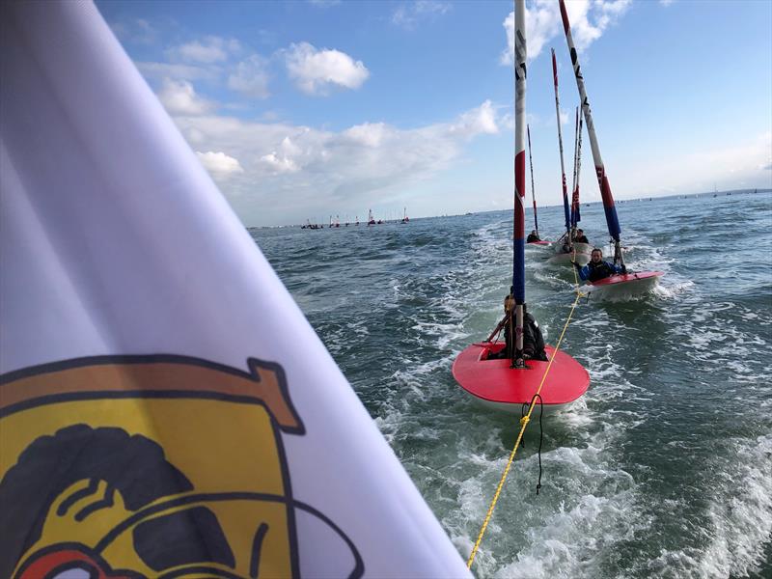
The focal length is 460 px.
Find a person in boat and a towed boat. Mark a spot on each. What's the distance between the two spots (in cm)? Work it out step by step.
Person in boat: pixel (528, 336), depth: about 421.6 cm
Towed boat: pixel (518, 381), depth: about 380.3 cm
Difference across the image: about 39.3 cm
Depth difference = 421.6 - 380.3 = 41.3 cm
Distance = sqrt(difference across the image^2 + depth difference^2) = sqrt(39.3^2 + 41.3^2) = 57.0 cm
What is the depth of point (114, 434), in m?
1.243
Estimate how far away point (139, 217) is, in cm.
120.0
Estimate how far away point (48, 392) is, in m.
1.216
